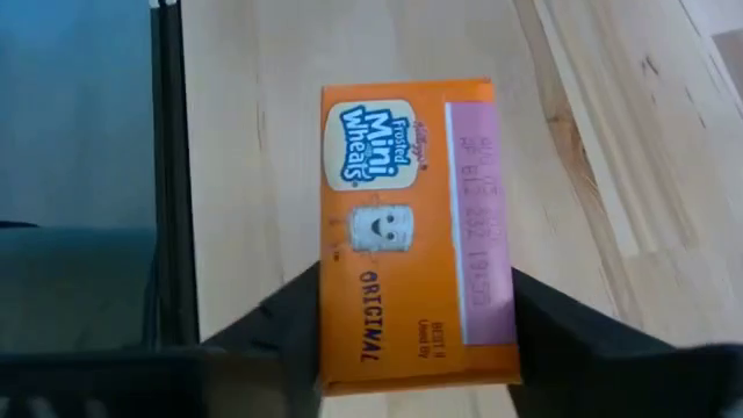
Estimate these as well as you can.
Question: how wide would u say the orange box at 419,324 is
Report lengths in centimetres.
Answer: Best guess: 3.8 cm.

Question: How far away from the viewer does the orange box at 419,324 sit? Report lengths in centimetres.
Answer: Maybe 7.5 cm.

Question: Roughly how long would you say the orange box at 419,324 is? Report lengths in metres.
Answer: Estimated 0.064 m.

